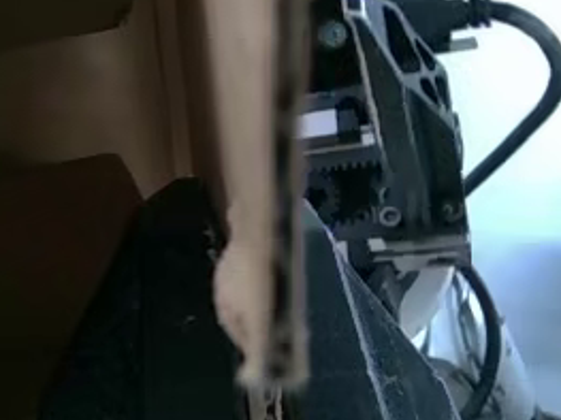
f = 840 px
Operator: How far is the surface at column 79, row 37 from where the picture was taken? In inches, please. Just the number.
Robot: 5.0
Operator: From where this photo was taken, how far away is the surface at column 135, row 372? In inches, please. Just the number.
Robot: 2.6
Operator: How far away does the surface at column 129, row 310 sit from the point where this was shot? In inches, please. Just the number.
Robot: 2.8
